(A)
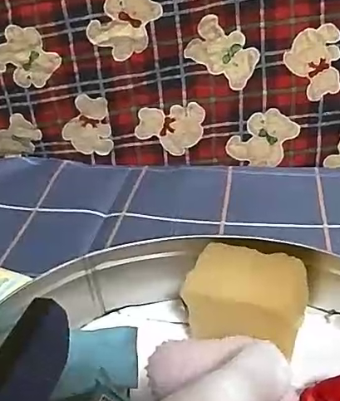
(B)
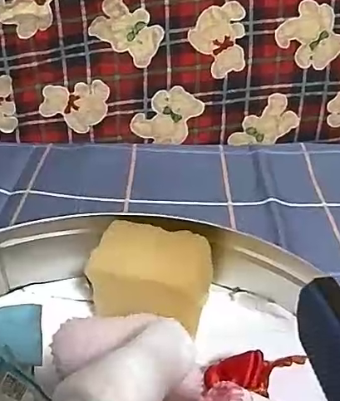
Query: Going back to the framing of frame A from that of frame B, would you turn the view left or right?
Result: left
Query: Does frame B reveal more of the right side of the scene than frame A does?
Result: yes
